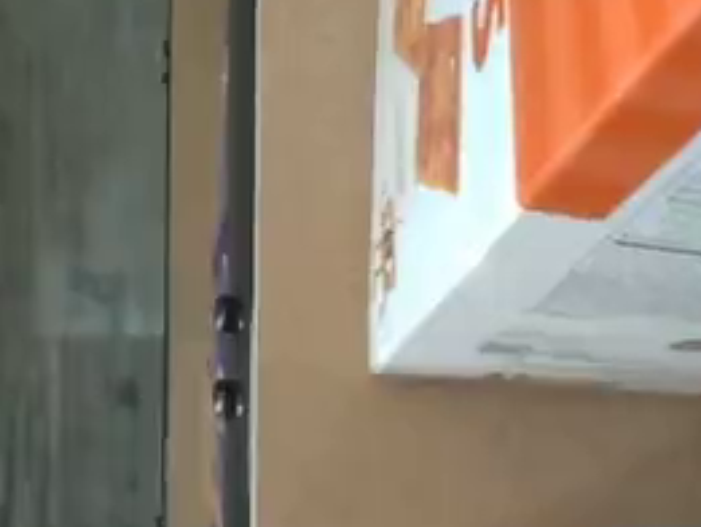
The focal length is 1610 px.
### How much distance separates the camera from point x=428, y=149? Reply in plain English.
About 10.7 in.

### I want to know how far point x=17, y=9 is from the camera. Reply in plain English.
Point x=17, y=9 sits about 43.4 in away.

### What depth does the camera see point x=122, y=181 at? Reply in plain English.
Roughly 42.6 in.

